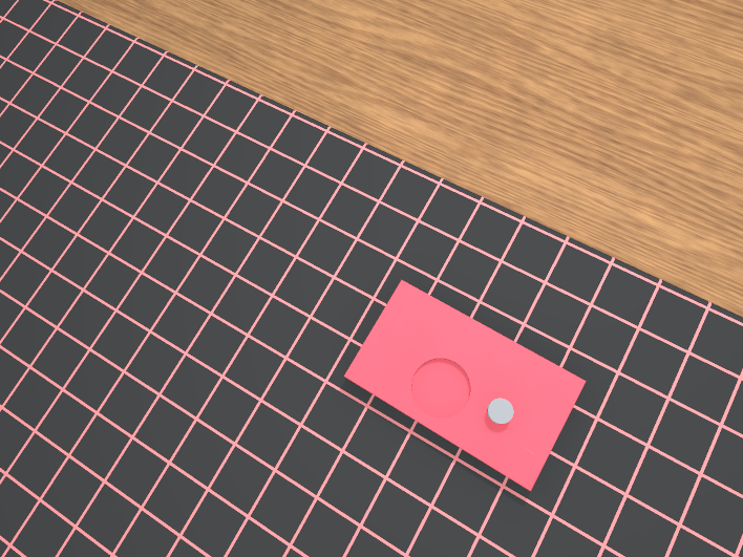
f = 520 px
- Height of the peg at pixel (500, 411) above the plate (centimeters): 0.8
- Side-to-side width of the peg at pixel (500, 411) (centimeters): 1.9
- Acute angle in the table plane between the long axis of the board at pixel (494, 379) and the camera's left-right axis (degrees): 31
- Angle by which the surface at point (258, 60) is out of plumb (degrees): 90
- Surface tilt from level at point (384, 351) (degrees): 0
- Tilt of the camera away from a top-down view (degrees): 16
